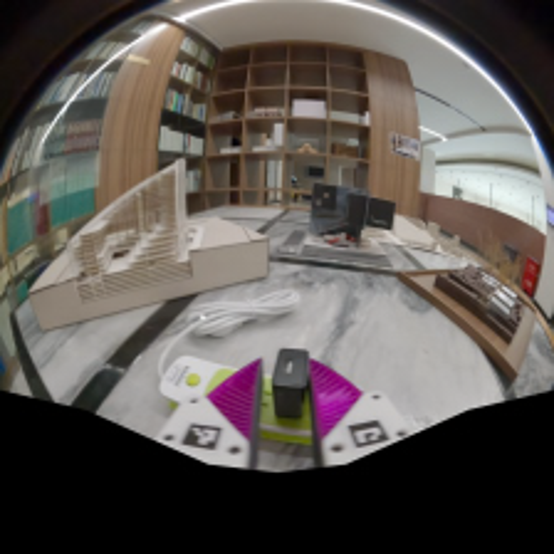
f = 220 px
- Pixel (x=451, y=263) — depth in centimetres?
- 67.1 cm
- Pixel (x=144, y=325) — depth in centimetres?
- 29.6 cm
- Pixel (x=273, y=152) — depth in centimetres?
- 243.3 cm
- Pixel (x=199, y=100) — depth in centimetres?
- 212.3 cm
